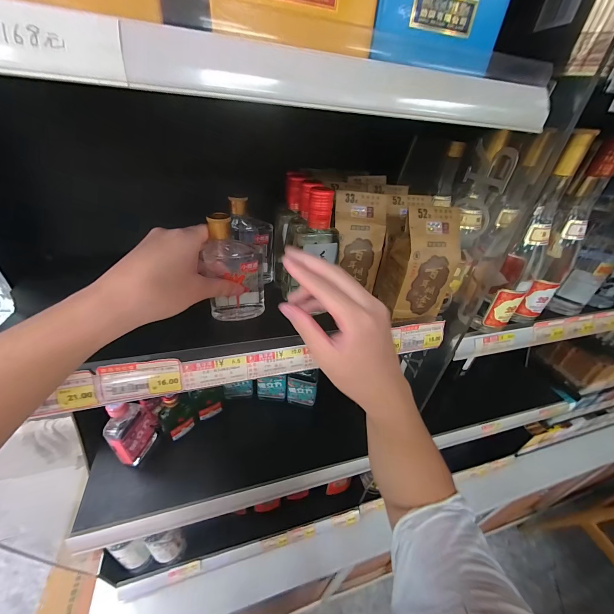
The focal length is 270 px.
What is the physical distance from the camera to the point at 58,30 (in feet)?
0.414

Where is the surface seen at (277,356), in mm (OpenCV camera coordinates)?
(-32, 55, 300)

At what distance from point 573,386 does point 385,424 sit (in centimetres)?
83.3

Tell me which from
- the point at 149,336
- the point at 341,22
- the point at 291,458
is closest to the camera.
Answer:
the point at 341,22

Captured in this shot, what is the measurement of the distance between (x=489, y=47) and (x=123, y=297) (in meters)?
0.328

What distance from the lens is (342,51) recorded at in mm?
171

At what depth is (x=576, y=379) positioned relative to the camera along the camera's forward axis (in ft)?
2.458

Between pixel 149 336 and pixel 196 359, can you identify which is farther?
pixel 149 336

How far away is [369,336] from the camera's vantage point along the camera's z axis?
21.5 centimetres

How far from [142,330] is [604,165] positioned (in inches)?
24.85

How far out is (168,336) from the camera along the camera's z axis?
0.379 metres

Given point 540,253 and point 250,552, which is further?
point 250,552

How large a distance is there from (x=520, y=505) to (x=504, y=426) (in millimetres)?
867

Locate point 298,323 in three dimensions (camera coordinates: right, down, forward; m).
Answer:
(-0.008, 0.015, 0.239)

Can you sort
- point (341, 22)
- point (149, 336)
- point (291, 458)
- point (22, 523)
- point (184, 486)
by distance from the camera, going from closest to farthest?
point (341, 22) < point (149, 336) < point (184, 486) < point (291, 458) < point (22, 523)

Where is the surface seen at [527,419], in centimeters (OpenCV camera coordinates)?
(57.3, 29.4, 70.3)

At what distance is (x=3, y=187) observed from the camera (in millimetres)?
433

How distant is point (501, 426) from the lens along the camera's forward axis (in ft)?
2.202

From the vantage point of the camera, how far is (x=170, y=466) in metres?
0.713

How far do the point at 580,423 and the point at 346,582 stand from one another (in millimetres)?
971

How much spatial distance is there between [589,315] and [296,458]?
786 mm

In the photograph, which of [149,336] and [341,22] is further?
[149,336]

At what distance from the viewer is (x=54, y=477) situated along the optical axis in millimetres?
1477
